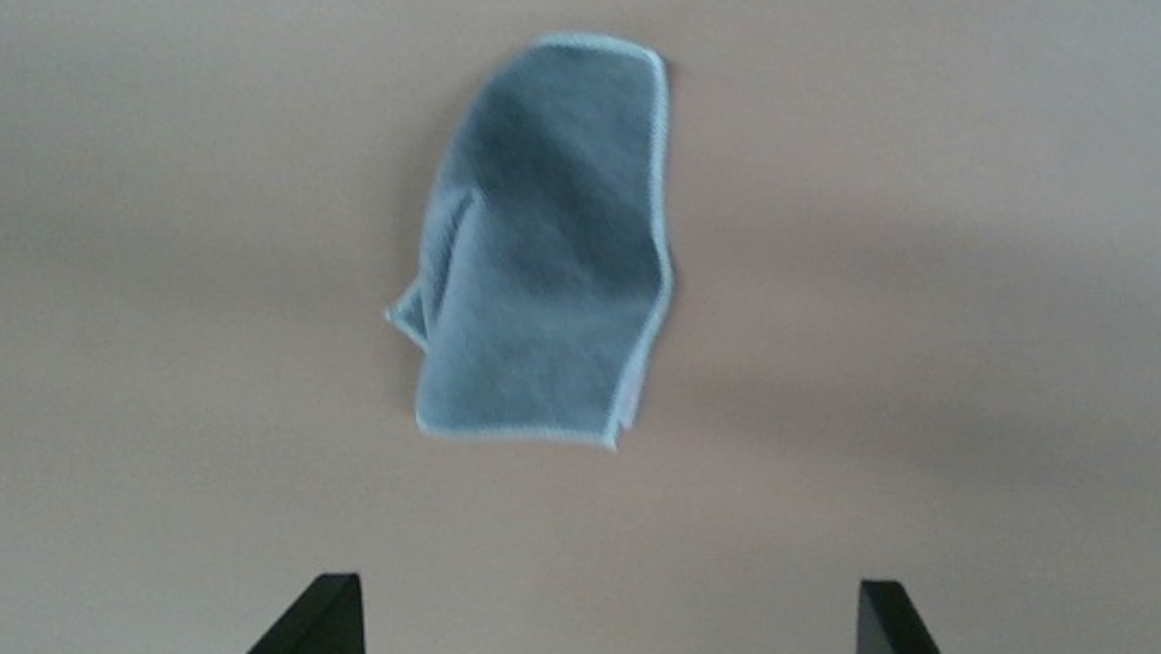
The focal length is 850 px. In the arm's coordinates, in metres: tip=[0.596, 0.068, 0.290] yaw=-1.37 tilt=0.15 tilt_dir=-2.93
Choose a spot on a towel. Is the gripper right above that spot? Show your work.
Towel: at (550, 247)
Spot straight below the gripper: (646, 259)
Offset right in the image ≈ -0.048 m
Offset up in the image ≈ 0.010 m
Image right, in the arm's axes = (cos(yaw), sin(yaw)) = (cos(-1.37), sin(-1.37)) = (0.199, -0.980)
Image up, in the arm's axes = (-sin(yaw), cos(yaw)) = (0.980, 0.199)
Move = offset right · image right + offset up · image up = -0.048 · (0.199, -0.980) + 0.010 · (0.980, 0.199) = (0.000, 0.049) m
Goal = tip + move = (0.596, 0.068) + (0.000, 0.049) = (0.596, 0.117) m
Length of the move = √(0.000² + 0.049²) = 0.049 m
Lined up (within 0.02 m)? 0.049 ≥ 0.02, so no
